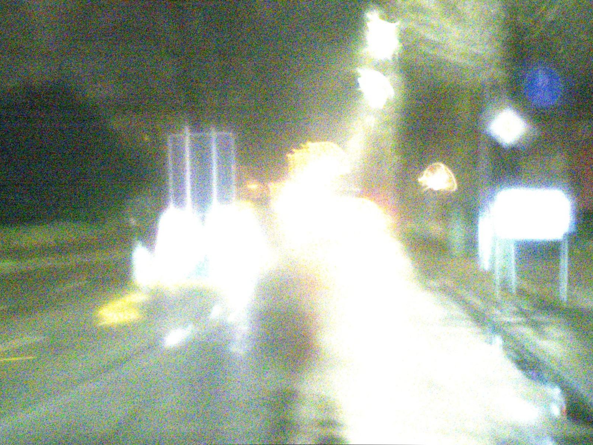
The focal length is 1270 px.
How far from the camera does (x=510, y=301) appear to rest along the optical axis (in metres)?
18.8

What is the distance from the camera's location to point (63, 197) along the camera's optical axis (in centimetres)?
5640

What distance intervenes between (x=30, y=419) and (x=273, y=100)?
54.5ft

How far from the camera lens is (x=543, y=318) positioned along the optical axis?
54.9 feet

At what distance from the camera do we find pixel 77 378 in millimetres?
11388

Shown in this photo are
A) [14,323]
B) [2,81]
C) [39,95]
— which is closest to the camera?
[14,323]

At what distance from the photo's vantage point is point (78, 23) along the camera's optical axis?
135ft

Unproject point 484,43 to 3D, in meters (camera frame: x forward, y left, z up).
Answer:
(20.74, -3.08, 2.91)

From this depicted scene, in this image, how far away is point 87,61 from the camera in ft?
140

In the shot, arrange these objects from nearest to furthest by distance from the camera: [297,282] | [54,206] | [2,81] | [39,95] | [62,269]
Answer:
1. [297,282]
2. [62,269]
3. [2,81]
4. [54,206]
5. [39,95]

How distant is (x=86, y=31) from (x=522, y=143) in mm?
24601

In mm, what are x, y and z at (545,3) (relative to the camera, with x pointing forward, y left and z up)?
(20307, -3980, 3479)

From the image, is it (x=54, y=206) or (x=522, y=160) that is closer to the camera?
(x=522, y=160)

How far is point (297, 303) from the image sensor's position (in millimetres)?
25130

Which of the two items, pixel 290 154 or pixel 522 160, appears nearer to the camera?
pixel 522 160

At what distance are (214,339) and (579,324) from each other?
10.8 m

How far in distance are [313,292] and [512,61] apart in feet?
25.5

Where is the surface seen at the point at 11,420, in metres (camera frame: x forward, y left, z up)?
(9.14, 2.05, -1.41)

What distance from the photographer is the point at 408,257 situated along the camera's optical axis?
61.9 feet

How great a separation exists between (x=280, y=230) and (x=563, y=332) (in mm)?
10255

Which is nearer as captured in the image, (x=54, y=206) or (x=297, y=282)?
(x=297, y=282)

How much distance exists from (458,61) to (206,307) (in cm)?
734

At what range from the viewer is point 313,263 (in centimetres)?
2496
